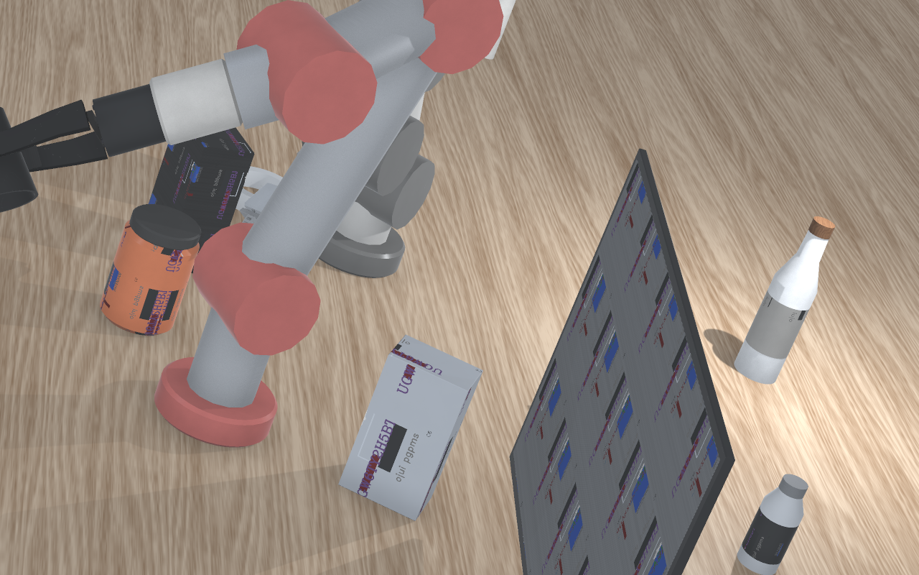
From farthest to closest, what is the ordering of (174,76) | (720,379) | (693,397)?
1. (720,379)
2. (174,76)
3. (693,397)

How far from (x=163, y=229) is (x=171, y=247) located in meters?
0.022

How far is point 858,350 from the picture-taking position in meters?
3.269

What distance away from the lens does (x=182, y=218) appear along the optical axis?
2.577 m

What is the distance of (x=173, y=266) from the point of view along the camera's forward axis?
2.539m

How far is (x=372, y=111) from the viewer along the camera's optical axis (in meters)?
2.320

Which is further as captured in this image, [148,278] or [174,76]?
[148,278]

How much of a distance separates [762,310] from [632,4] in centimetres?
147.1

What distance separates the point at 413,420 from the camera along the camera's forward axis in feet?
7.845

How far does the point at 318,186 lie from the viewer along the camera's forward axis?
2342mm

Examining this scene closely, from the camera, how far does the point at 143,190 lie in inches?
114.60

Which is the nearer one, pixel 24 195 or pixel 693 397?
pixel 693 397

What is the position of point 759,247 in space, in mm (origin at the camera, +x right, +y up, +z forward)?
(454, 60, 3490)

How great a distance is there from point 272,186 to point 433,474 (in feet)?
1.437

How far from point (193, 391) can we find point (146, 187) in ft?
1.807

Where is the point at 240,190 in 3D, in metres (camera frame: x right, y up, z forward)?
(-0.258, 0.114, 2.720)

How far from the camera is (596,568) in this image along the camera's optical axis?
2.023 m
